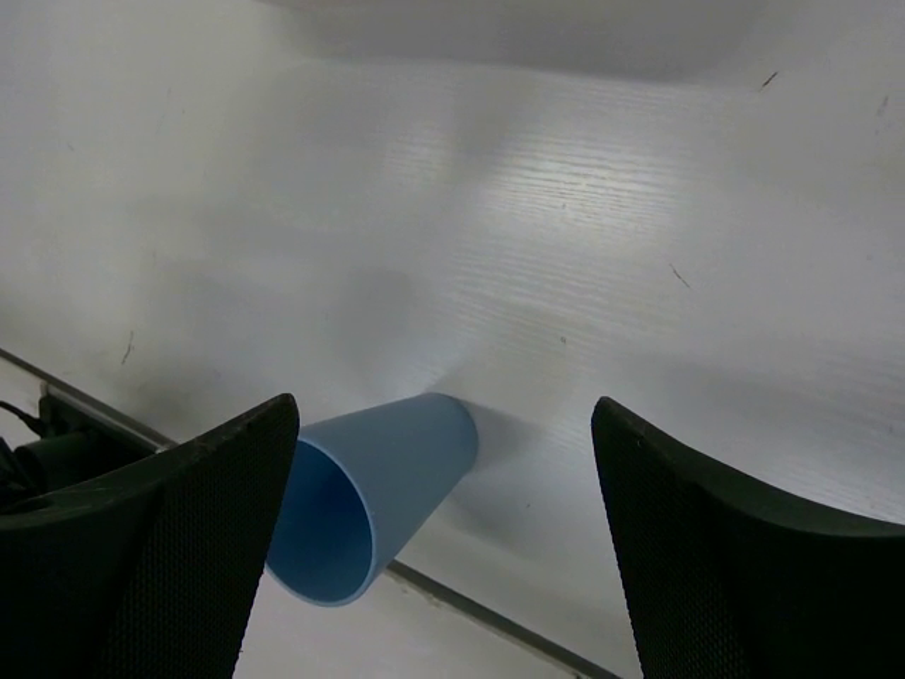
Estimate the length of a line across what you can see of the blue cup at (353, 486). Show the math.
Actual size ≈ 13.6 cm
Edges: (276, 578), (432, 393)
Size in the image = √((432 − 276)² + (578 − 393)²) = 242 px
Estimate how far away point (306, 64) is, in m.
0.372
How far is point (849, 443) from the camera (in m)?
0.261
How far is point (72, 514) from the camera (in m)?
0.070
